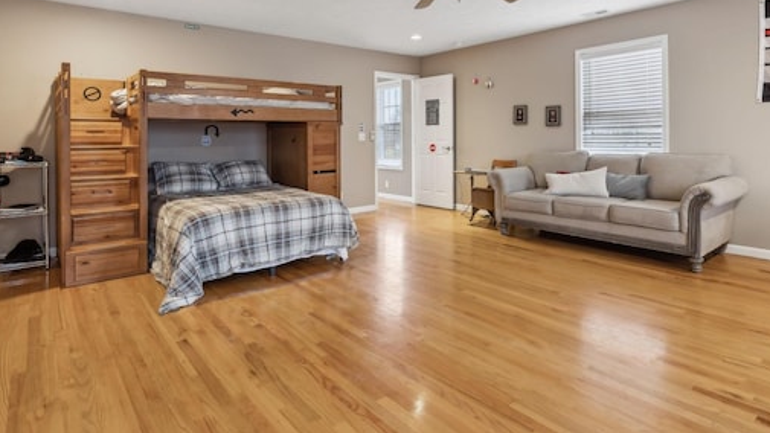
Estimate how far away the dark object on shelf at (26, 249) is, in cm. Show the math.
Endpoints: (4, 257), (43, 253)
Actual size: about 35.2 cm
Size in the image = sqrt((43 - 4)^2 + (257 - 253)^2) = 39 px
Focal length: about 460 px
Distance = focal length * actual size / size in the image = 460 * 35.2 / 39 = 415.2 cm
